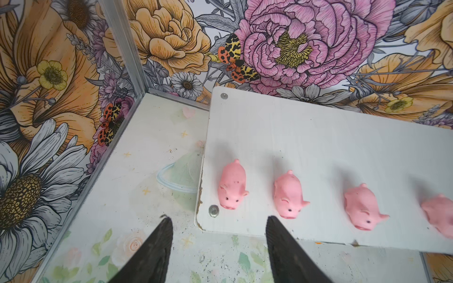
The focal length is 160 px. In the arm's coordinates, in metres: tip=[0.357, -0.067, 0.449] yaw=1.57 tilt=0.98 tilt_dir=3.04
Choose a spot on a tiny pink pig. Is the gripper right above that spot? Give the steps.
Tiny pink pig: pixel (232, 192)
Spot straight below the gripper: (206, 229)
Error right in the picture ≈ 0.023 m
Error up in the picture ≈ 0.032 m
Picture right, in the arm's axes = (cos(yaw), sin(yaw)) = (cos(1.57), sin(1.57)) = (0.001, 1.000)
Picture up, in the arm's axes = (-sin(yaw), cos(yaw)) = (-1.000, 0.001)
Move = error right · picture right + error up · picture up = 0.023 · (0.001, 1.000) + 0.032 · (-1.000, 0.001) = (-0.032, 0.023) m
Target = tip + move = (0.357, -0.067) + (-0.032, 0.023) = (0.325, -0.044) m
Distance to move = √((-0.032)² + 0.023²) = 0.039 m
Lined up (within 0.02 m)? 0.039 ≥ 0.02, so no
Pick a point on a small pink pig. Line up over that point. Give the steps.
Small pink pig: pixel (361, 202)
Spot straight below the gripper: (206, 229)
Error right in the picture ≈ 0.182 m
Error up in the picture ≈ 0.025 m
Picture right, in the arm's axes = (cos(yaw), sin(yaw)) = (cos(1.57), sin(1.57)) = (0.001, 1.000)
Picture up, in the arm's axes = (-sin(yaw), cos(yaw)) = (-1.000, 0.001)
Move = error right · picture right + error up · picture up = 0.182 · (0.001, 1.000) + 0.025 · (-1.000, 0.001) = (-0.025, 0.182) m
Target = tip + move = (0.357, -0.067) + (-0.025, 0.182) = (0.332, 0.115) m
Distance to move = √((-0.025)² + 0.182²) = 0.184 m
Lined up to begin with (within 0.02 m)? 0.184 ≥ 0.02, so no
